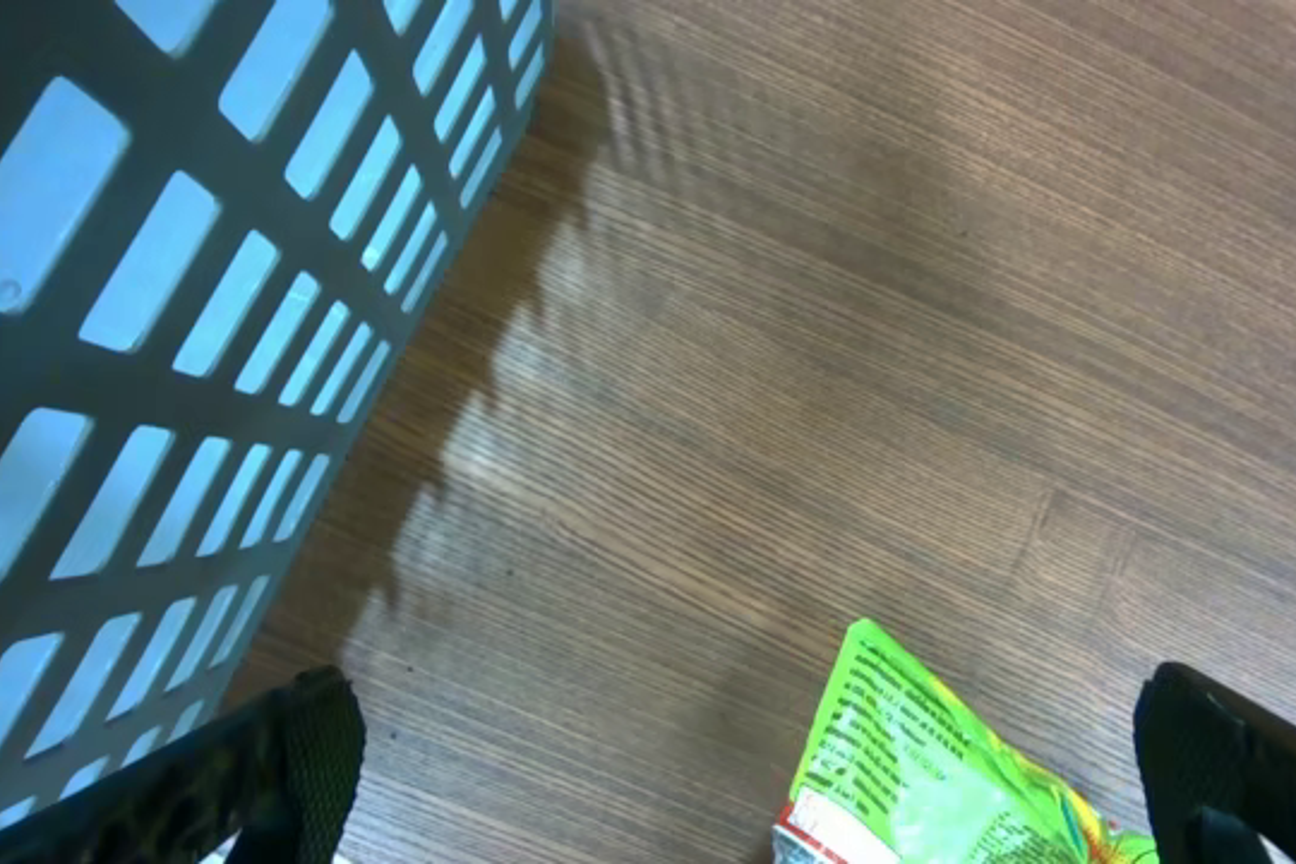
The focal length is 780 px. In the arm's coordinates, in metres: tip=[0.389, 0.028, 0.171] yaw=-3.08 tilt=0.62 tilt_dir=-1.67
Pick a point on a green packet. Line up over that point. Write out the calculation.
Green packet: pixel (913, 790)
Where the gripper would land: (689, 611)
Error right in the picture ≈ 0.072 m
Error up in the picture ≈ -0.055 m
Picture right, in the arm's axes = (cos(yaw), sin(yaw)) = (cos(-3.08), sin(-3.08)) = (-0.998, -0.062)
Picture up, in the arm's axes = (-sin(yaw), cos(yaw)) = (0.062, -0.998)
Move = error right · picture right + error up · picture up = 0.072 · (-0.998, -0.062) + (-0.055) · (0.062, -0.998) = (-0.075, 0.050) m
Goal = tip + move = (0.389, 0.028) + (-0.075, 0.050) = (0.314, 0.078) m
Distance to move = √((-0.075)² + 0.050²) = 0.090 m
Lined up to begin with (within 0.02 m)? 0.090 ≥ 0.02, so no
